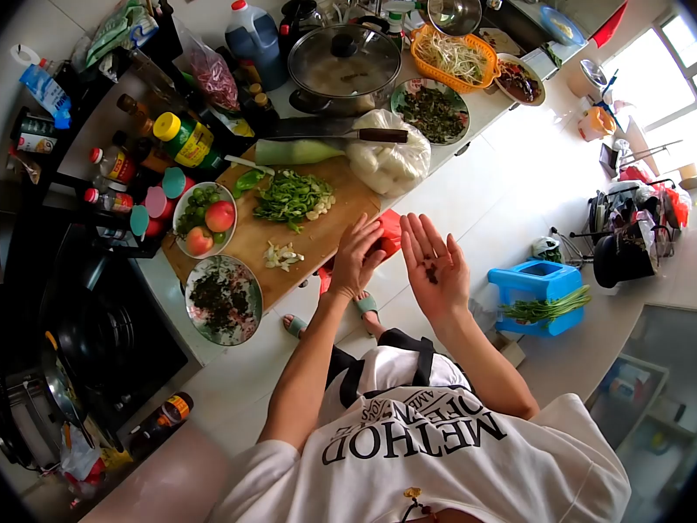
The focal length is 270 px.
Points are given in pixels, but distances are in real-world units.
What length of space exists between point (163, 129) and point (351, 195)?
419 mm

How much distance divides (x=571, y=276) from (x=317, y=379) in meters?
1.266

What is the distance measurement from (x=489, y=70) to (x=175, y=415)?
88.13 inches

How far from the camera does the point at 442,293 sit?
0.345 m

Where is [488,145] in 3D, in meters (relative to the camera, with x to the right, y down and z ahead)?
(0.949, -0.775, 1.505)

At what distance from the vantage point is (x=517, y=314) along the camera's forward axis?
3.366 feet

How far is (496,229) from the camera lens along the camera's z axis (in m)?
1.453

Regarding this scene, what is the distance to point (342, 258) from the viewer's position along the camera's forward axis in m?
0.487

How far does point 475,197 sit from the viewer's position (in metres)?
1.483

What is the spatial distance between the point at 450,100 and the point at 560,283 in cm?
97.6

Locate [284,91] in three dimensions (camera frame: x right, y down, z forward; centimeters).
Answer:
(-17.1, -45.0, 59.3)

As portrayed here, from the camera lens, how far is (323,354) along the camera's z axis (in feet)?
1.377

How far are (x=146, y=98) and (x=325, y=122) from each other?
17.44 inches

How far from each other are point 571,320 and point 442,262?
1153 mm

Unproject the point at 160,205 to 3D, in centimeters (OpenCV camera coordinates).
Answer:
(-46.6, -13.6, 53.2)

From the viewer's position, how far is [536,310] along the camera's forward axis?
3.087 feet

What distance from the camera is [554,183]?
1451mm

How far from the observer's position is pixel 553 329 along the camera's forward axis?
950 mm
